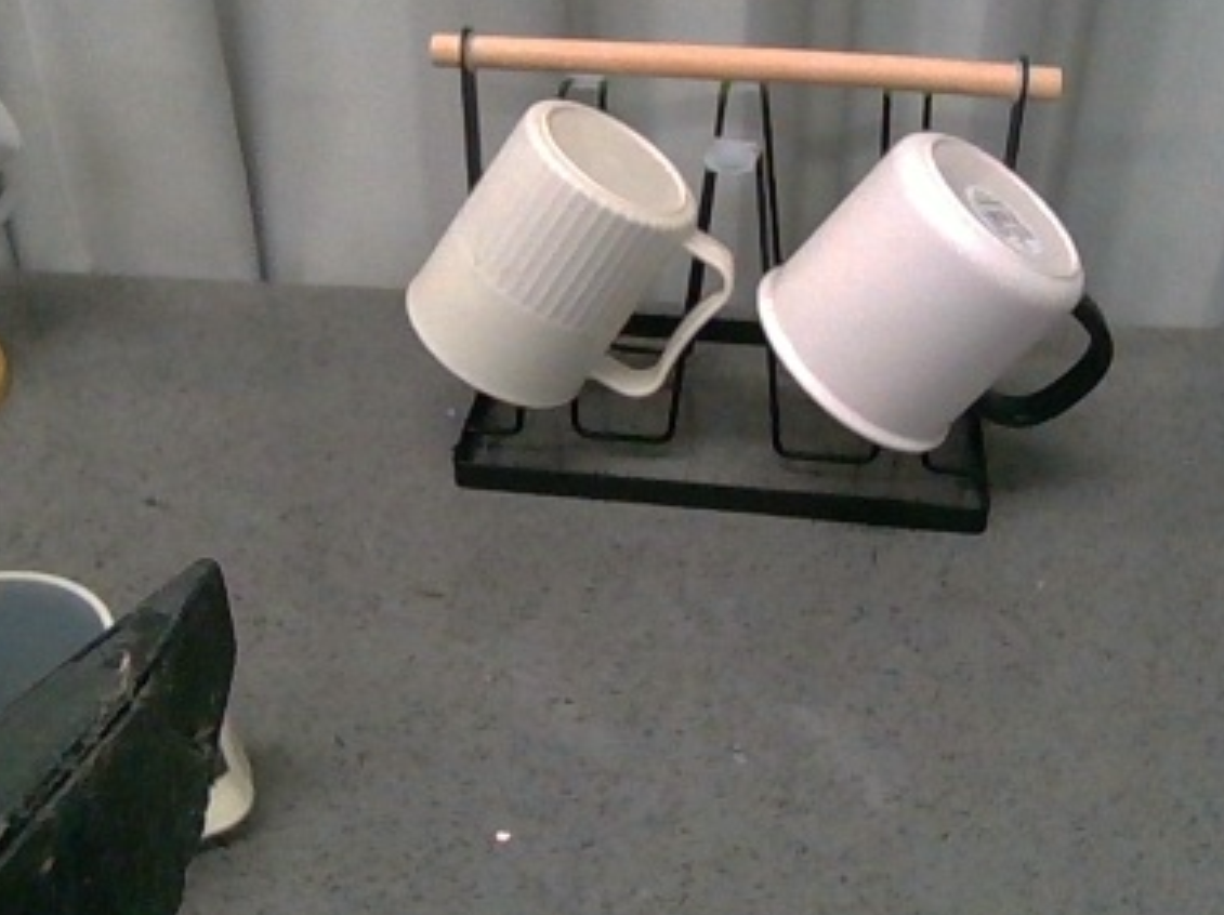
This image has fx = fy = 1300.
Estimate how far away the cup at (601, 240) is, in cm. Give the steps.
Physical size: about 11.6 cm
Edge pixels: (497, 398), (661, 152)
Apparent size = sqrt((661 - 497)^2 + (398 - 152)^2) = 296 px
Distance from the camera = focal length * physical size / apparent size = 1300 * 11.6 / 296 = 50.9 cm
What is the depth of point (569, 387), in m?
0.523
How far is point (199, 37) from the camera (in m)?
0.640
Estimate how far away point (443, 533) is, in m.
0.531
